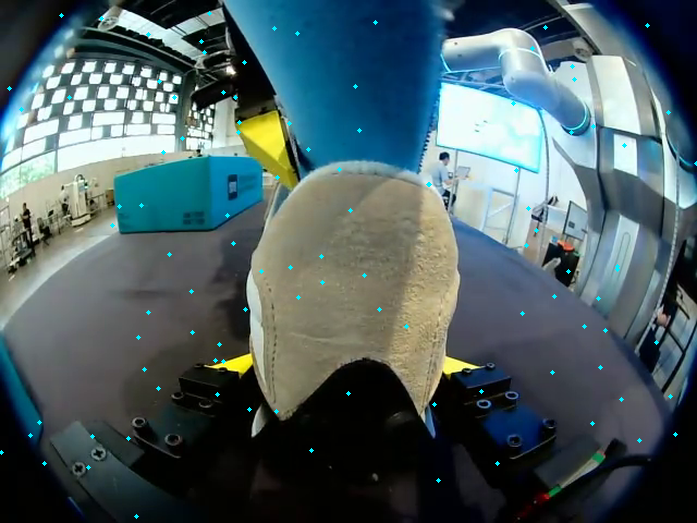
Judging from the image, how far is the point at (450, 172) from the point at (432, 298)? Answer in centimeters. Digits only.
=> 414.9
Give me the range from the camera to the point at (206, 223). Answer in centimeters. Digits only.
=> 36.7
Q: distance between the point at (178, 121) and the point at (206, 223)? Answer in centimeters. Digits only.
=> 697.3
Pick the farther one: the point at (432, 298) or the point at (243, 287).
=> point at (243, 287)
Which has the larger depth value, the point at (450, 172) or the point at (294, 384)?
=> point at (450, 172)
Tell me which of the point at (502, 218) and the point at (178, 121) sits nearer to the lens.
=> point at (502, 218)
